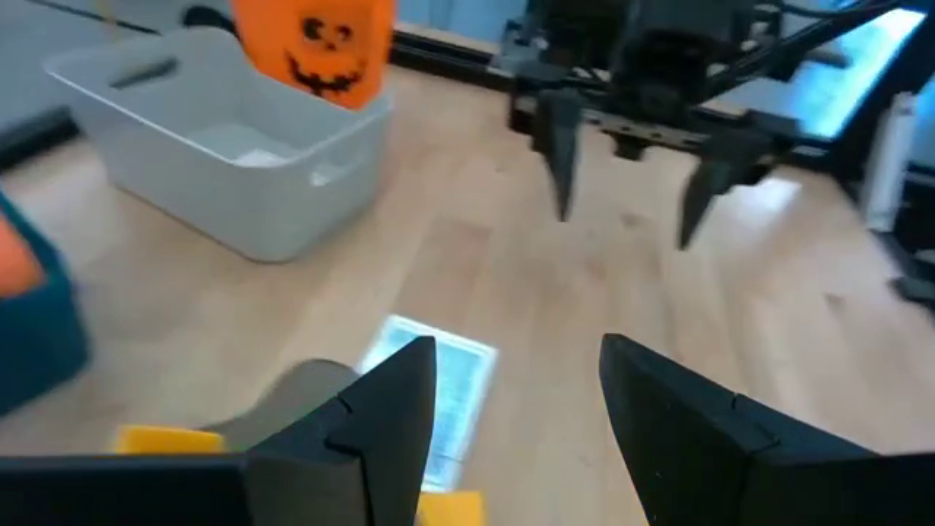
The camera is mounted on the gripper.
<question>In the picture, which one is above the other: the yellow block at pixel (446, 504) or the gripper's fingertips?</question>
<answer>the gripper's fingertips</answer>
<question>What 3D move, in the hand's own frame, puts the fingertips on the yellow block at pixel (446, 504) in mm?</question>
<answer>left: 21 / down: 103 / forward: 53</answer>
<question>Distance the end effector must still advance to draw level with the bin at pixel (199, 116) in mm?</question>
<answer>344</answer>
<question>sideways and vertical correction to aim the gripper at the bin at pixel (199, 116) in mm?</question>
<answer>left: 255 / up: 40</answer>
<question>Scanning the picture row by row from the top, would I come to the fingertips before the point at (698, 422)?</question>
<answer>yes</answer>
